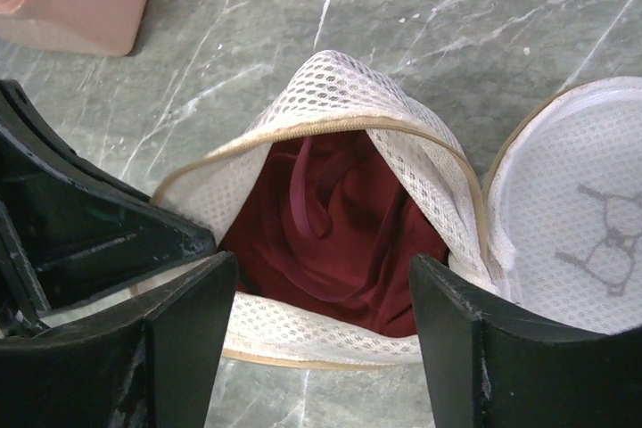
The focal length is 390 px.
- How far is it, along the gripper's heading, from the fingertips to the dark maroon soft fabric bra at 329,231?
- around 47 mm
